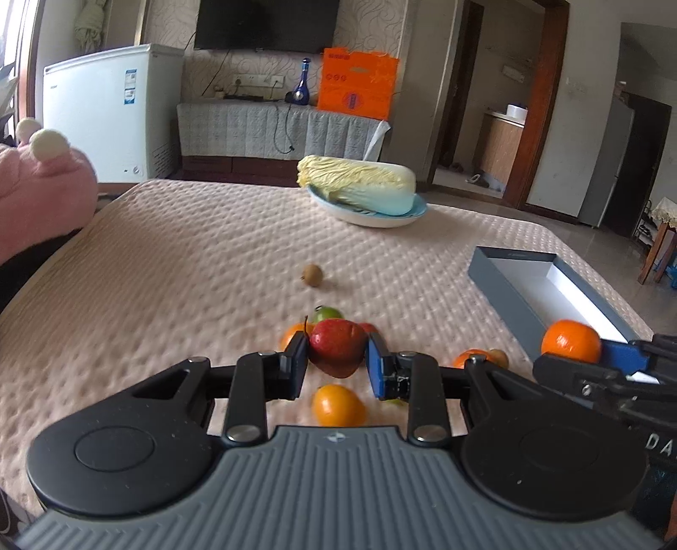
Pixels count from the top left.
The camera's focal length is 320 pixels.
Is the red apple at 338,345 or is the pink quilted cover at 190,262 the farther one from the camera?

The pink quilted cover is the farther one.

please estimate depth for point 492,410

0.061 m, roughly.

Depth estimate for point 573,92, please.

1.860 m or so.

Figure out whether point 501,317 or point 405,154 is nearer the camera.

It looks like point 501,317 is nearer.

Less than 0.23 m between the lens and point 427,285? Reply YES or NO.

NO

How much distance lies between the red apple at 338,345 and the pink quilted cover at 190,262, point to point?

Roughly 0.259 m.

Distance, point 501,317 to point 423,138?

I'd say 2.060 m.

